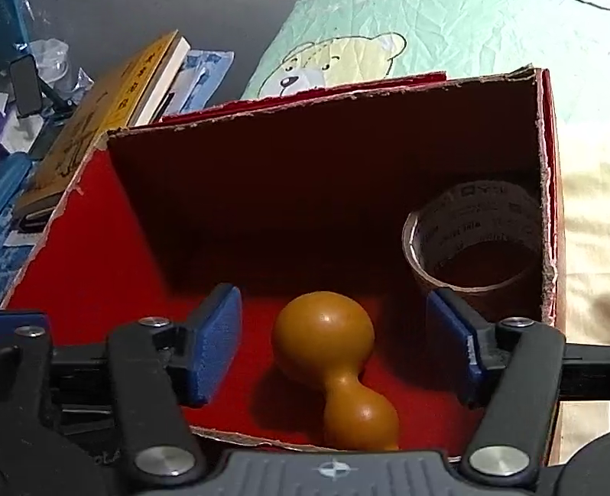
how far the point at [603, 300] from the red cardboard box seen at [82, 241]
About 32.5cm apart.

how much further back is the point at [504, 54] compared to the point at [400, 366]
Around 14.1cm deeper.

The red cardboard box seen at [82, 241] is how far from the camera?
That's 35.8cm.

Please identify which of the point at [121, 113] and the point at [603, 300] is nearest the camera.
Closer: the point at [603, 300]

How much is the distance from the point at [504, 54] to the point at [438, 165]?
I'd say 22.0cm.

